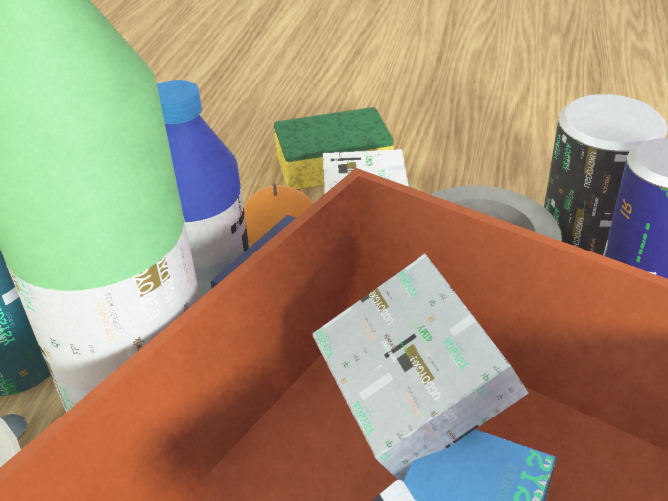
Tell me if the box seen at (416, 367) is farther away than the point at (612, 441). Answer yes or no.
No
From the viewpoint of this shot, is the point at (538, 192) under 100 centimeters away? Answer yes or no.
Yes
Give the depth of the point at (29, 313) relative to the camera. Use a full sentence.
The image puts the point at (29, 313) at a depth of 38.6 centimeters.
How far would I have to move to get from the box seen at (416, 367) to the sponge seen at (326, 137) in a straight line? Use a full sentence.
A string stretched from the box seen at (416, 367) to the sponge seen at (326, 137) would measure 34.4 centimeters.
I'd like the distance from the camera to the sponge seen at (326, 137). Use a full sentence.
The sponge seen at (326, 137) is at a depth of 68.0 centimeters.
